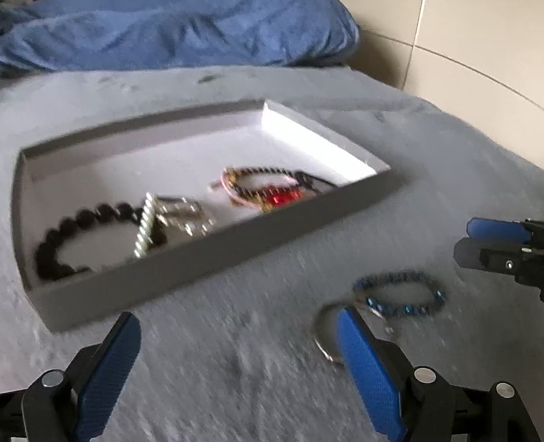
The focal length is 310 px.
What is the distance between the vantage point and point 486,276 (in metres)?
0.226

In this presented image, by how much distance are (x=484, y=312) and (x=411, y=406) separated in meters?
0.180

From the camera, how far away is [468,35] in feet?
3.267

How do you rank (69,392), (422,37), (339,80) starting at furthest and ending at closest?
(422,37) > (339,80) > (69,392)

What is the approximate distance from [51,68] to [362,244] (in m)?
0.911

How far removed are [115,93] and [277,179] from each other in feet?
1.255

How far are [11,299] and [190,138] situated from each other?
0.812ft

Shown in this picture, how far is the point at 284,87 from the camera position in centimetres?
62.7

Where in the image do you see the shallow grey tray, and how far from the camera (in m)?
(189, 265), 0.165 m

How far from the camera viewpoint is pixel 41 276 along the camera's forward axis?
0.145m

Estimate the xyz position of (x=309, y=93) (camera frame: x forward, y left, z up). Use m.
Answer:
(0.612, -0.082, 0.266)

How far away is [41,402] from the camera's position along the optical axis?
49 millimetres

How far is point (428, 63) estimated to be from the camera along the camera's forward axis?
1.247 metres

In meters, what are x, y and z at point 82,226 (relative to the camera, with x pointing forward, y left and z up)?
(0.190, 0.133, -0.003)

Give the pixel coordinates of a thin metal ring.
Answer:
(323, 335)

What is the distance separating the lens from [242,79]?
64.1 cm

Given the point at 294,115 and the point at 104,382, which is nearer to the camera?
the point at 104,382

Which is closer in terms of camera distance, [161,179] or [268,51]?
[161,179]

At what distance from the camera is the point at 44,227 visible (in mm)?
188
